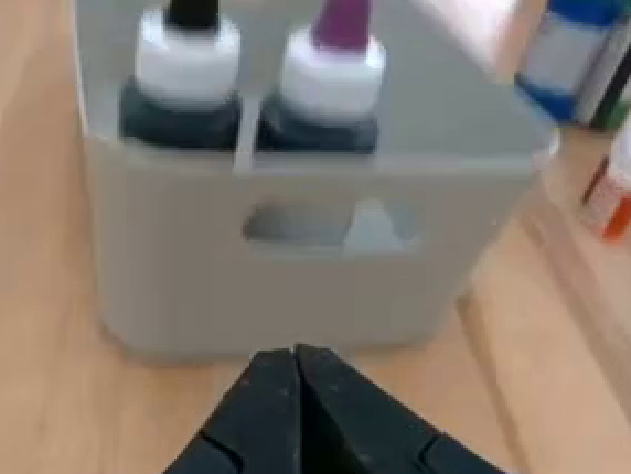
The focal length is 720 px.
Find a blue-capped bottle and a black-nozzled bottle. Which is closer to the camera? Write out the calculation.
Blue-capped bottle: pixel (583, 12), depth: about 34.8 cm
Black-nozzled bottle: pixel (182, 111), depth: about 19.1 cm
Depths: 19.1 < 34.8
Answer: black-nozzled bottle
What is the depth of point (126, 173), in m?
0.178
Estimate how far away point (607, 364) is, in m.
0.254
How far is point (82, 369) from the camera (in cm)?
21.9
